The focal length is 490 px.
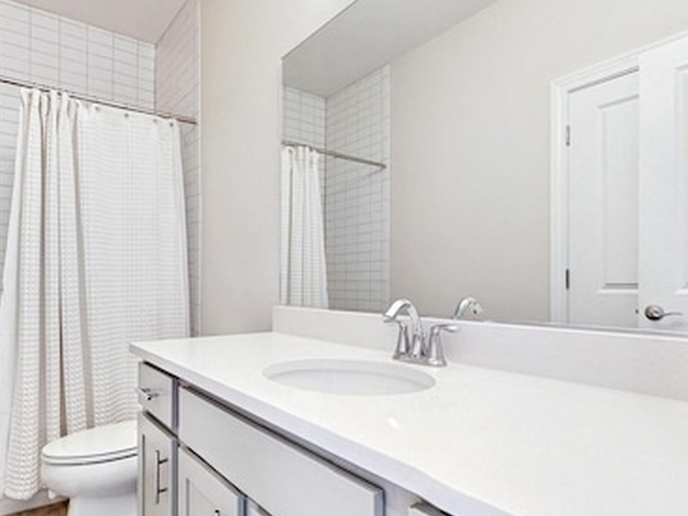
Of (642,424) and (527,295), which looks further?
(527,295)

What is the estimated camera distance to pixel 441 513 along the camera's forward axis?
1.63 feet

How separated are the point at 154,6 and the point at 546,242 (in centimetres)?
253

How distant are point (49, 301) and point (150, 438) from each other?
1070mm

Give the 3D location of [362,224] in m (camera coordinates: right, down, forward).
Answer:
(0.05, -0.10, 1.49)

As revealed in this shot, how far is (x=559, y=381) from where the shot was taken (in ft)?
2.99

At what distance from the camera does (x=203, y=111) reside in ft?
7.91

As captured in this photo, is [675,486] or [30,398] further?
[30,398]

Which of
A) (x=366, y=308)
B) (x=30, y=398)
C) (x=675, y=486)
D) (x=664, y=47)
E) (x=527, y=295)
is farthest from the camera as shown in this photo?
(x=30, y=398)

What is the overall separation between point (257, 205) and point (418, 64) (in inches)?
34.2

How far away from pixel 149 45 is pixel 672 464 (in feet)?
11.1

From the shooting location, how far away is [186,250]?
2.42 meters

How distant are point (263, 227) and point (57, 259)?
93cm

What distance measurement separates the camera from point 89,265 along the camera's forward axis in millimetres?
2109

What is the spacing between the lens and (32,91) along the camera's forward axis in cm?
207

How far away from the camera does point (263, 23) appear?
76.9 inches

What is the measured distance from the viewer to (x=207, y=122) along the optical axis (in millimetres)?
2371

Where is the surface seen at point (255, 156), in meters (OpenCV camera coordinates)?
(-0.36, -0.40, 1.96)

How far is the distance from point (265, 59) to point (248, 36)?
20cm

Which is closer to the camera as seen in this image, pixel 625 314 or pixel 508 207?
pixel 625 314

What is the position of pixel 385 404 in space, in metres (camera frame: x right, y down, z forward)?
(0.06, 0.23, 0.75)

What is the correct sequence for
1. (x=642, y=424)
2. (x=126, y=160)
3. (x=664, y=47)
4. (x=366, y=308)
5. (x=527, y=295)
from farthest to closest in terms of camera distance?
(x=126, y=160) → (x=366, y=308) → (x=527, y=295) → (x=664, y=47) → (x=642, y=424)

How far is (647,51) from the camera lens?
0.90 meters
